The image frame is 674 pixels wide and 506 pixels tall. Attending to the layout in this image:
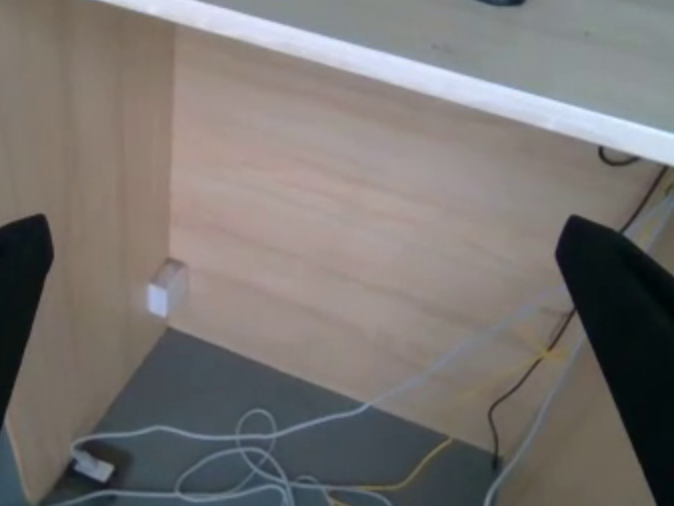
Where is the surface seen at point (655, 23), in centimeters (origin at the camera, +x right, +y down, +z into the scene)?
(24.1, -17.6, 52.9)

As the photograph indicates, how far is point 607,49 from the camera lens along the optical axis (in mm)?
480

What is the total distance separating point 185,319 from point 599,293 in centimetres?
131.9

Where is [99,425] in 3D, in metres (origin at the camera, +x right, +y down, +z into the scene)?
(-0.470, 0.341, 1.244)

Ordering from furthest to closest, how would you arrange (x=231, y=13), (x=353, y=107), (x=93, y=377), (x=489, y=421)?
(x=489, y=421), (x=93, y=377), (x=353, y=107), (x=231, y=13)

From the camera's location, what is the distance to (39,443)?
102.0cm

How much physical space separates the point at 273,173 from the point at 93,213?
316 millimetres

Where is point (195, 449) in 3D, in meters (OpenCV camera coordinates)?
(-0.276, 0.382, 1.244)

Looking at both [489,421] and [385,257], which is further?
[489,421]

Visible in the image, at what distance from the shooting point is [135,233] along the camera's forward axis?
3.508 ft

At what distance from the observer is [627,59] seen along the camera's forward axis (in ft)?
1.55

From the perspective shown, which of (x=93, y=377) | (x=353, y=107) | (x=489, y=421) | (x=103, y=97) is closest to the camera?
(x=103, y=97)

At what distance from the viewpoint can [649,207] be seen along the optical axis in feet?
3.17

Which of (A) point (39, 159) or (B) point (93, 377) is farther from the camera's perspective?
(B) point (93, 377)

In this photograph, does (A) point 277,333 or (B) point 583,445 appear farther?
(A) point 277,333

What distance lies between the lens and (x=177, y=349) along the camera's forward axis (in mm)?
1374

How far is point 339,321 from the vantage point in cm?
126.9

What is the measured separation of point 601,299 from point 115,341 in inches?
45.05

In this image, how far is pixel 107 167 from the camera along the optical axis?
89.4cm

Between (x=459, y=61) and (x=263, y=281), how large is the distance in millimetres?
869

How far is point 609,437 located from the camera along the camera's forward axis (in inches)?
36.52

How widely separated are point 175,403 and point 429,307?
1.784 ft

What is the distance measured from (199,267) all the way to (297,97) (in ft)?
1.42
